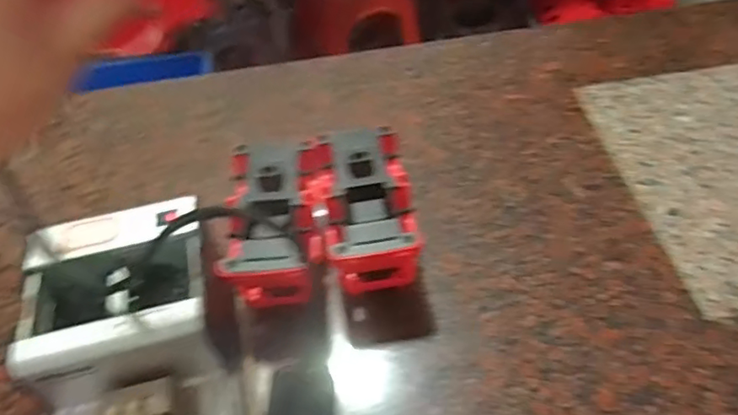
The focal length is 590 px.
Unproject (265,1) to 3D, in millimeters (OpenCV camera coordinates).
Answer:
(-343, -685, 1954)

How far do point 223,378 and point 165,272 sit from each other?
0.131m

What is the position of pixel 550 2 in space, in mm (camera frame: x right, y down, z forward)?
(557, -627, 1802)

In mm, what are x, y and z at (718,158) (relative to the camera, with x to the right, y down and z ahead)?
(381, -53, 641)

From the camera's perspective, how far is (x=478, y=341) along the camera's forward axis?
20.76 inches

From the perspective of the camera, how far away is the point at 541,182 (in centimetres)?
63.8

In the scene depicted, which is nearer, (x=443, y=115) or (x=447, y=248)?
(x=447, y=248)

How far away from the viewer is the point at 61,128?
750 mm

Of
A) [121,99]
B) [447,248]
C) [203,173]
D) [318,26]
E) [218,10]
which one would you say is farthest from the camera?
[218,10]

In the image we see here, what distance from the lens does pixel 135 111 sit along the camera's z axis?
764 millimetres

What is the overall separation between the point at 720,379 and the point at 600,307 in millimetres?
107

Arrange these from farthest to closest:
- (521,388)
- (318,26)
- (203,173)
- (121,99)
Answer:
(318,26)
(121,99)
(203,173)
(521,388)

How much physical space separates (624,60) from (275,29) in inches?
56.60

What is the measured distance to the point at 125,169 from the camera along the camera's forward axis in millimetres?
706

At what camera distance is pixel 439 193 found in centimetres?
63.7

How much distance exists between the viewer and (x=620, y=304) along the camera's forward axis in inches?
21.21

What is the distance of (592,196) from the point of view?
0.620 metres

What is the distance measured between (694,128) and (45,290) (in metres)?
0.676

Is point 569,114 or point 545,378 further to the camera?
point 569,114

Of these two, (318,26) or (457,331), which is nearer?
(457,331)

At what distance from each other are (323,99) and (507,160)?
249 mm

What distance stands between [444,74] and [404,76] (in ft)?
0.169

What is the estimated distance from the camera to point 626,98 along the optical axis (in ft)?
2.356
